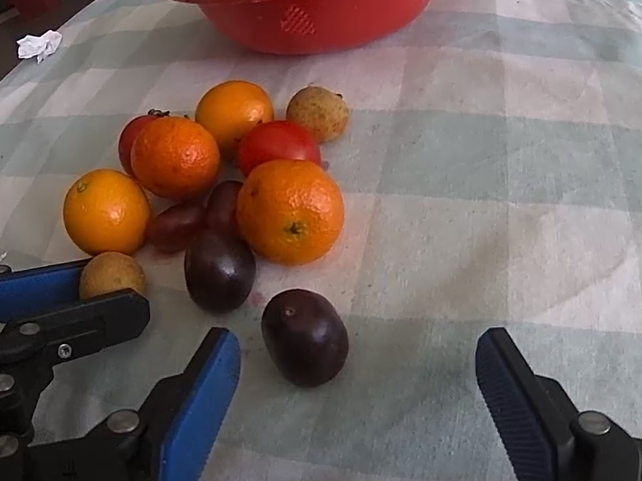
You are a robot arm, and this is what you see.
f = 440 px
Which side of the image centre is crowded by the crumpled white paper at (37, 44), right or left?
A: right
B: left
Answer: B
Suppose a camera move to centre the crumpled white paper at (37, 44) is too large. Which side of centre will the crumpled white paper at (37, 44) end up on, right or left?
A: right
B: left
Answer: A
